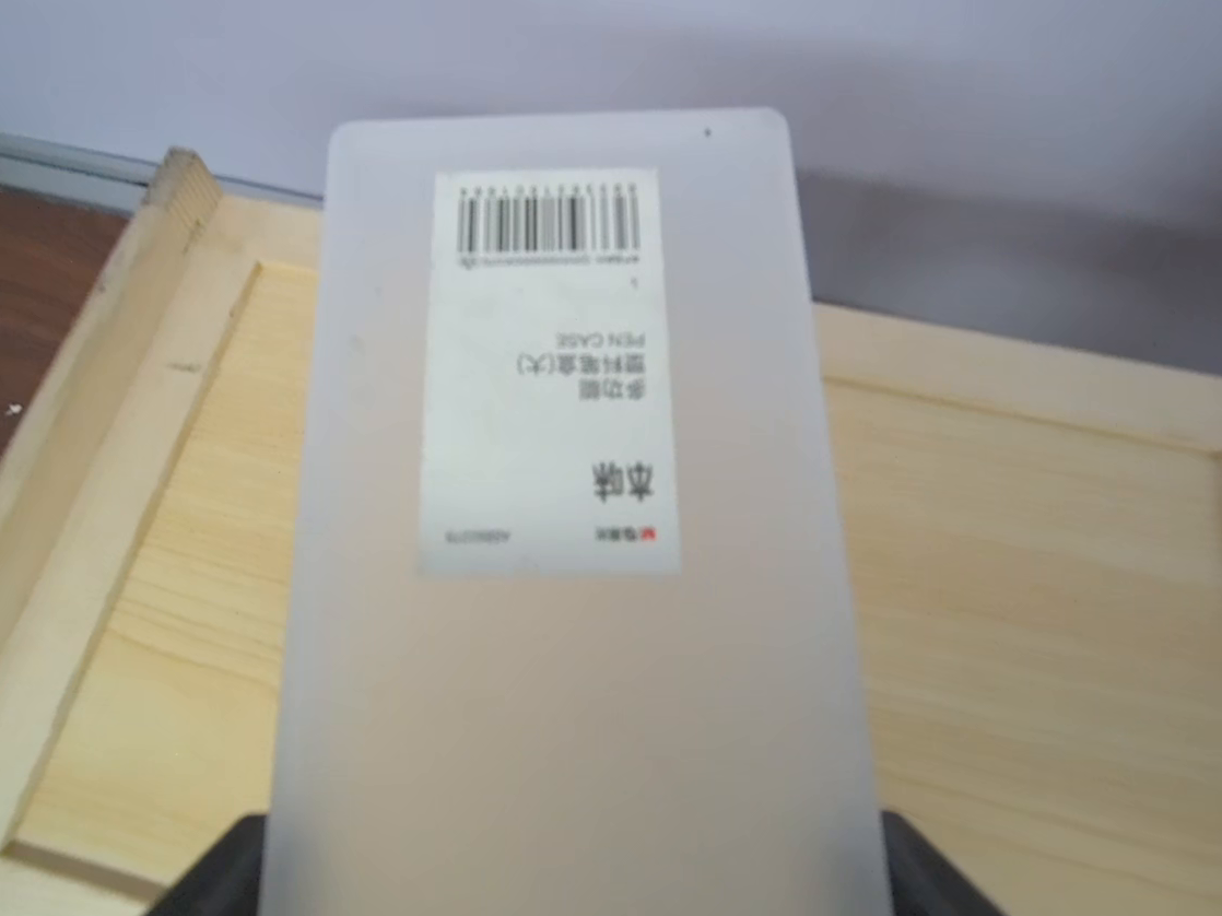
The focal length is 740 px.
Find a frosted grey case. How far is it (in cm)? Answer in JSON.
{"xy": [574, 853], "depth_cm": 7.6}
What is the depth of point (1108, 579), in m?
0.166
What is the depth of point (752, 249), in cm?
9.9
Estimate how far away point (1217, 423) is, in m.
0.179
